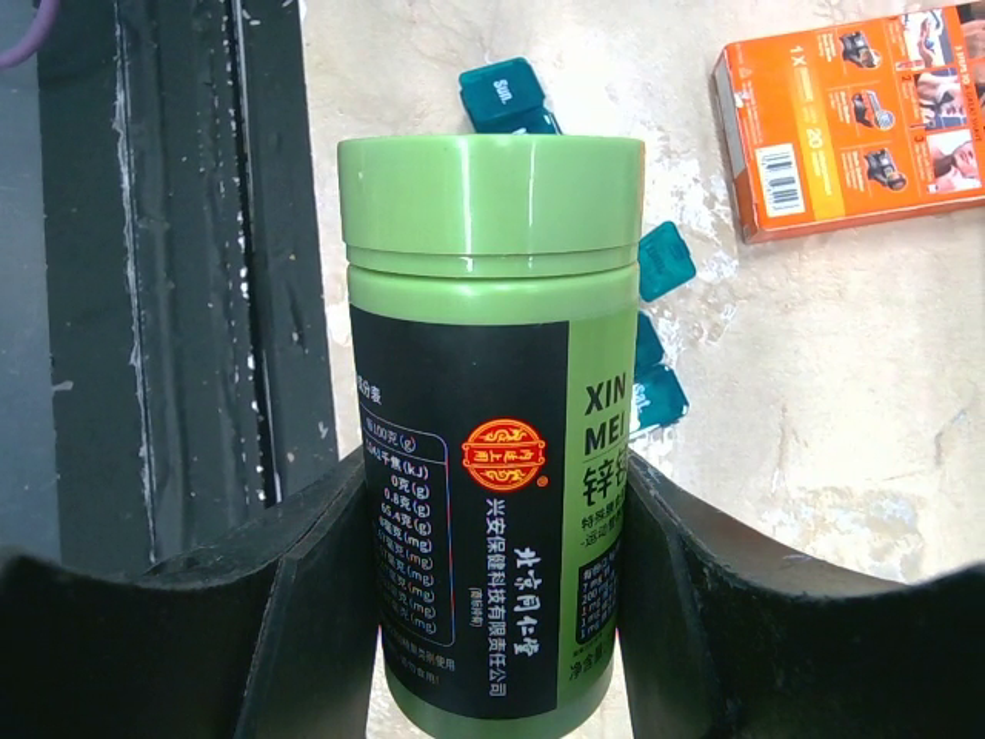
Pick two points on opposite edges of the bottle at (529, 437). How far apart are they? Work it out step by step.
Actual size ≈ 4.4 cm
Edges: (363, 437), (627, 437)
Size in the image = 627 − 363 = 264 px
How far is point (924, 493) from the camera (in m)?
0.306
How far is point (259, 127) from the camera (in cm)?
33.7
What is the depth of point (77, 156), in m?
0.333
